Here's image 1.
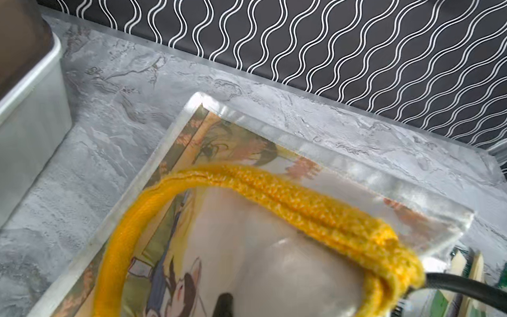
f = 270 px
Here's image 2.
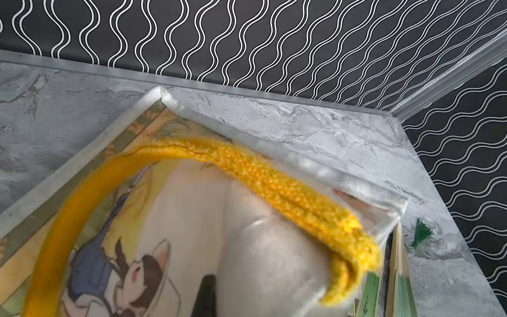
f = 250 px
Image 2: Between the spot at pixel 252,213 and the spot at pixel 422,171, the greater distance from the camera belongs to the spot at pixel 422,171.
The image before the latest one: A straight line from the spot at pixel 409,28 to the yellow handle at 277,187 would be 519 millimetres long.
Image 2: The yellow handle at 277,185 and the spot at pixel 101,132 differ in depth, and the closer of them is the yellow handle at 277,185.
